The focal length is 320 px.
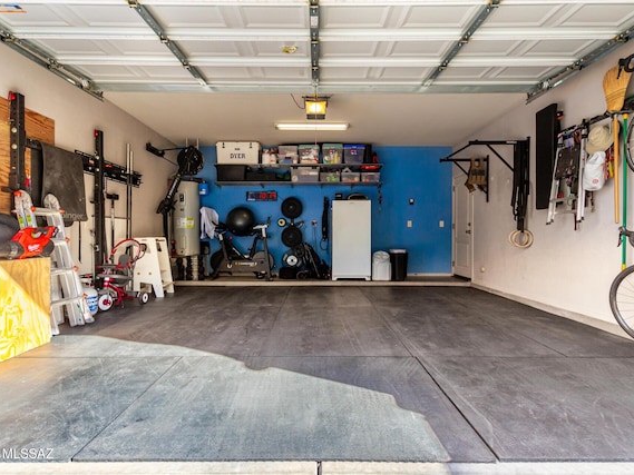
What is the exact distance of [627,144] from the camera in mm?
2904

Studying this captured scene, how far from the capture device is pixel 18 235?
9.10ft

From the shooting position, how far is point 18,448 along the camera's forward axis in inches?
55.8

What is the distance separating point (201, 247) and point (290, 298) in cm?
303

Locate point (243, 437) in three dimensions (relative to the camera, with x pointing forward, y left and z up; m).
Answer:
(1.50, 0.35, -0.94)

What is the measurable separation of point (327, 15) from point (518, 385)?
313 cm

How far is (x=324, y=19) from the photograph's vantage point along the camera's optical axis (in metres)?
2.74

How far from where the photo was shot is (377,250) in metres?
7.09

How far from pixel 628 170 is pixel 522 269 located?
6.44ft

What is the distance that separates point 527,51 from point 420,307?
10.1 ft

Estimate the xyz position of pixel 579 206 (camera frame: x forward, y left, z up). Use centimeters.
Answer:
(337, -275, 33)

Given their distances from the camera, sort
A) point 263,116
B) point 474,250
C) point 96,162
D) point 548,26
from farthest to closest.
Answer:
point 474,250 → point 263,116 → point 96,162 → point 548,26

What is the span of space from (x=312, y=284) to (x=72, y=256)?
3.82 metres

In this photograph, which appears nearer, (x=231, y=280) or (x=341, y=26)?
(x=341, y=26)

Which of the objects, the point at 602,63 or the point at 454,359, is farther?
the point at 602,63

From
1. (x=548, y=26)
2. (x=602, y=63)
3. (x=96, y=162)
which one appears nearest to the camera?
(x=548, y=26)

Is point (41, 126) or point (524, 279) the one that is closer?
point (41, 126)

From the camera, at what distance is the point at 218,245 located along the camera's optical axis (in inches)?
281

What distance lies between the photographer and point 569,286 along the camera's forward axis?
12.2 feet

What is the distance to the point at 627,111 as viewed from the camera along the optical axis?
9.59ft

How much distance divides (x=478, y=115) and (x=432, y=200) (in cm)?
233

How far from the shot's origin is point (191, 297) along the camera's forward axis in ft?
16.2

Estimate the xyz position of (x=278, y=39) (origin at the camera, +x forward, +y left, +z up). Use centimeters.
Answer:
(295, 36, 184)
